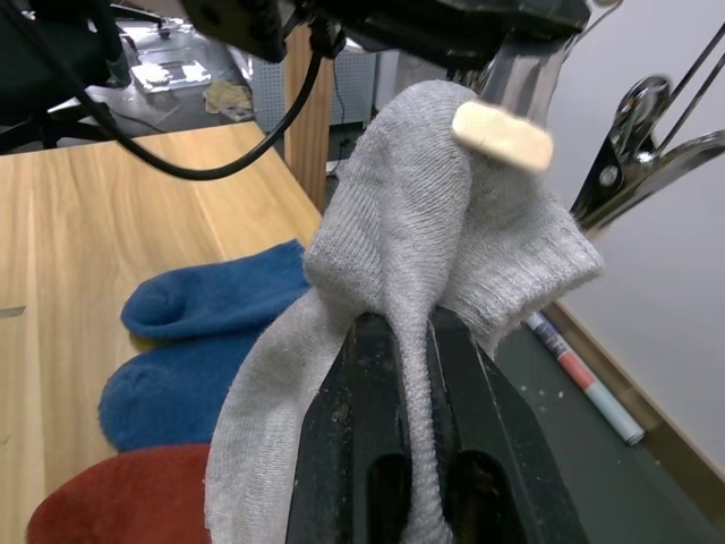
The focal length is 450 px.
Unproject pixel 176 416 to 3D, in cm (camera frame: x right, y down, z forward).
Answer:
(-11.1, 8.7, 26.1)

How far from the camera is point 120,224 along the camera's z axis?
0.39 metres

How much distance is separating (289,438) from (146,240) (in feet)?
1.03

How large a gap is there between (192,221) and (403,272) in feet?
1.17

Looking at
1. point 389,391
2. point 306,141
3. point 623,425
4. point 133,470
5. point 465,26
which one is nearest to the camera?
point 389,391

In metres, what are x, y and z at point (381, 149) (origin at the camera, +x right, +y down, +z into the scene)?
(0.004, -0.024, 0.089)

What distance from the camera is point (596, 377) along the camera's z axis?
1118mm

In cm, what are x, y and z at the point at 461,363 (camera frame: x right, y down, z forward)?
(1.6, 1.5, 7.1)

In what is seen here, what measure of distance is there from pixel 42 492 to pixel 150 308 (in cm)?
11.9

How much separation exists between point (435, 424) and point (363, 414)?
12 mm

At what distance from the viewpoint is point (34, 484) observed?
0.777ft

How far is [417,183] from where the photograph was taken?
84 millimetres

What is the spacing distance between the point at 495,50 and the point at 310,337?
0.08 m

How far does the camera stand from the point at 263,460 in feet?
0.39

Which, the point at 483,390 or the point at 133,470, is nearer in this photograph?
the point at 483,390

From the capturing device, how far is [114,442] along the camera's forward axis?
251 millimetres

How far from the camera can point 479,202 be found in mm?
91

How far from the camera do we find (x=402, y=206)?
0.09 meters

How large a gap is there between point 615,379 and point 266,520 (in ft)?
3.88

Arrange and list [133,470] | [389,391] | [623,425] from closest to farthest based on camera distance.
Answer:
[389,391]
[133,470]
[623,425]

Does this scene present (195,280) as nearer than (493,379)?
No

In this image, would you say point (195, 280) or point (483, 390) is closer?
point (483, 390)

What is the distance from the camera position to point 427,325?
0.263ft
